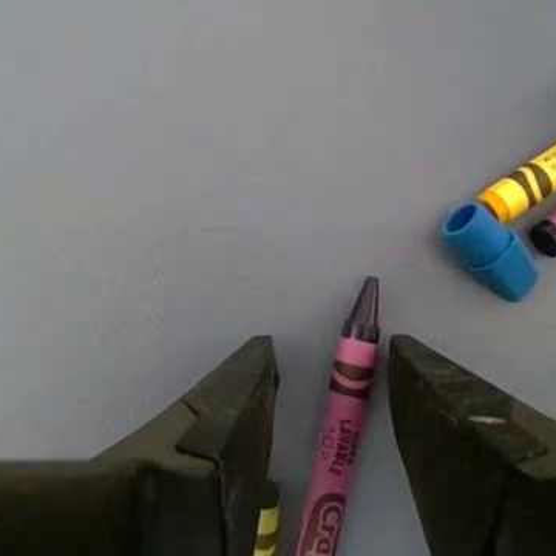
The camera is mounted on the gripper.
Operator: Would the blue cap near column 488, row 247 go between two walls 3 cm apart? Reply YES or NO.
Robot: YES.
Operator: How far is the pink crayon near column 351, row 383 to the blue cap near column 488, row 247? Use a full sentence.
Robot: In the real scene, the pink crayon near column 351, row 383 and the blue cap near column 488, row 247 are separated by 4.0 cm, point to point.
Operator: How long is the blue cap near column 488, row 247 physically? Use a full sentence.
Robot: The span of the blue cap near column 488, row 247 along its longest direction is 2.4 cm.
